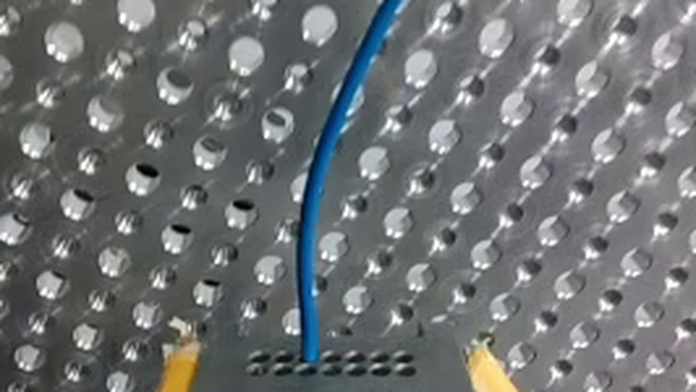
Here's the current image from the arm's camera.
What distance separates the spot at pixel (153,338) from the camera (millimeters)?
around 235 mm

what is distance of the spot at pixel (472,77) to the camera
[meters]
around 0.209 m

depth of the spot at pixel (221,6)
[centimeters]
around 19.6 cm

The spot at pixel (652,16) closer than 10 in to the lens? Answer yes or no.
yes

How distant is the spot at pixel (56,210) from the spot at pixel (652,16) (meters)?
around 0.164 m

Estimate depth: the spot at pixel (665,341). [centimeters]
around 24.9 cm

